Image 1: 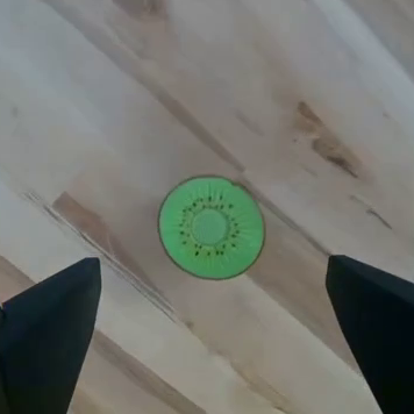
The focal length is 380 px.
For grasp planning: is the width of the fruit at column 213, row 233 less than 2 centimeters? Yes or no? No
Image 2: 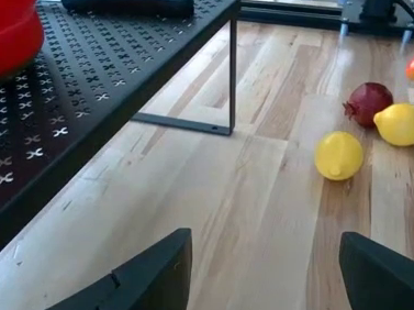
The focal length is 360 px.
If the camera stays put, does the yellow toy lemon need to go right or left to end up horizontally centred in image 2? left
